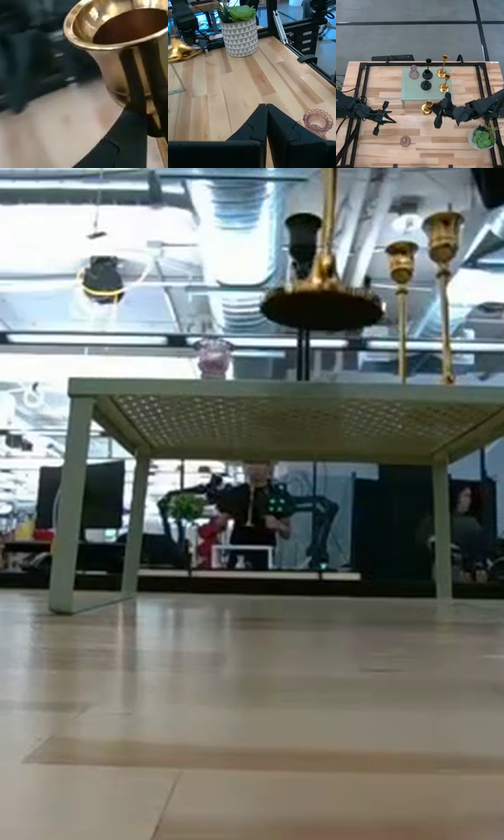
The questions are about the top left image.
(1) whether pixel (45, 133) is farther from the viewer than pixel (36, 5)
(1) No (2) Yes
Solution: 2
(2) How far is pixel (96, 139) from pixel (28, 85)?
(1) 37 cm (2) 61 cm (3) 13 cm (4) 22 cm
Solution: 4
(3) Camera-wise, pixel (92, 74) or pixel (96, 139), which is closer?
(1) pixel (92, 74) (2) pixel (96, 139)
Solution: 2
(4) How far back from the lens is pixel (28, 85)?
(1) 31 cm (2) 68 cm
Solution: 1
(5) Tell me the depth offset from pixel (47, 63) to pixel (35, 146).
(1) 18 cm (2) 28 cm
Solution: 1
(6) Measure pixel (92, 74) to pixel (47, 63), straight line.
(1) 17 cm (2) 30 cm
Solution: 2
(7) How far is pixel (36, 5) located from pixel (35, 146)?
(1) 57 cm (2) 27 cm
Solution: 2
